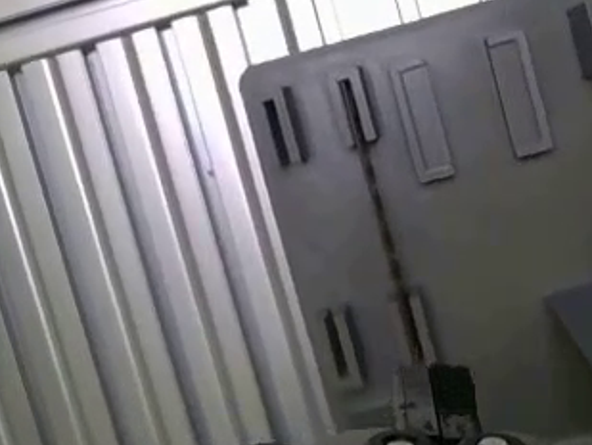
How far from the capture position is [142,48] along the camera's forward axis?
14.93 inches

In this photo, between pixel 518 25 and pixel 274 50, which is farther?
pixel 274 50

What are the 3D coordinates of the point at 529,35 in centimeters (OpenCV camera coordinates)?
(11.0, -8.8, 34.2)

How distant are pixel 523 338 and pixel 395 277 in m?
0.07

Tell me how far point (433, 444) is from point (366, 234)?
0.25m

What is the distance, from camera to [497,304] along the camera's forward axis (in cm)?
36.6

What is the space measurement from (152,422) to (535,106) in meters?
0.25

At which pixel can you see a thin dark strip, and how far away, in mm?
(378, 221), 365 mm

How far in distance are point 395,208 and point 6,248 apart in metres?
0.20

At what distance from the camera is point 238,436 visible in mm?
401

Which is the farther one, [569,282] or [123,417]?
[123,417]

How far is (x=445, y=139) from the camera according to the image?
1.159 feet

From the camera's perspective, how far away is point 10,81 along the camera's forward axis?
0.39 meters

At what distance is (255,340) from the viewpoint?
1.294 feet

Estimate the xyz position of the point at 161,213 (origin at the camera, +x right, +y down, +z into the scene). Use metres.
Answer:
(-0.067, -0.005, 0.391)

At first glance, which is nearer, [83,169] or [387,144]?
[387,144]

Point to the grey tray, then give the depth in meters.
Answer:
[522,250], 0.359 meters

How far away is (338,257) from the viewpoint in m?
0.37

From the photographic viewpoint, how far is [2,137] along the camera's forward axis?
15.57 inches
